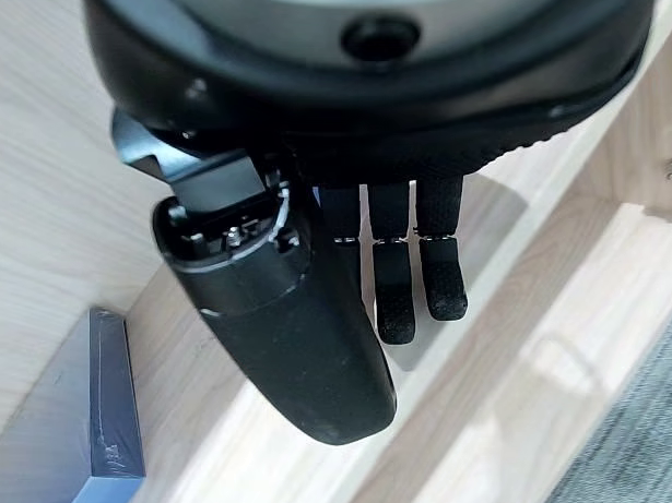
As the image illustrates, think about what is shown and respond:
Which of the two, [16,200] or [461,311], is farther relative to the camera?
[16,200]

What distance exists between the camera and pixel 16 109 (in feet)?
0.90

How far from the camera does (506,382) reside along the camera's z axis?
43.0cm

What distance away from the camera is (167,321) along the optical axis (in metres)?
0.33

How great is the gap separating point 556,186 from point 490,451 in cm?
39.5

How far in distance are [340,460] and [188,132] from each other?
146 mm

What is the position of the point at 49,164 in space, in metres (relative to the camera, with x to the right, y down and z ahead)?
(-0.251, -0.076, 0.295)

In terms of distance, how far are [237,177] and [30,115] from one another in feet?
1.11

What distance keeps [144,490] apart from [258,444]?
0.367 feet

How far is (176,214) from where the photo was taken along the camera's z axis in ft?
0.20

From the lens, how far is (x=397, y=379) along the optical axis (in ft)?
0.48

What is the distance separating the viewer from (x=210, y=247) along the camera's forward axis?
0.06 meters

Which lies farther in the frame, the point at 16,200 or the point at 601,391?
the point at 601,391

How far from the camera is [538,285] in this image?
45.7cm

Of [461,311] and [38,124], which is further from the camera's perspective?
[38,124]

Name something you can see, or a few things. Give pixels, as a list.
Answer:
- wooden shelf (506, 362)
- blue folder (72, 429)

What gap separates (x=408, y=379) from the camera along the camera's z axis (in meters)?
0.14

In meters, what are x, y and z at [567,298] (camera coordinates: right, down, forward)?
(0.303, 0.062, 0.430)
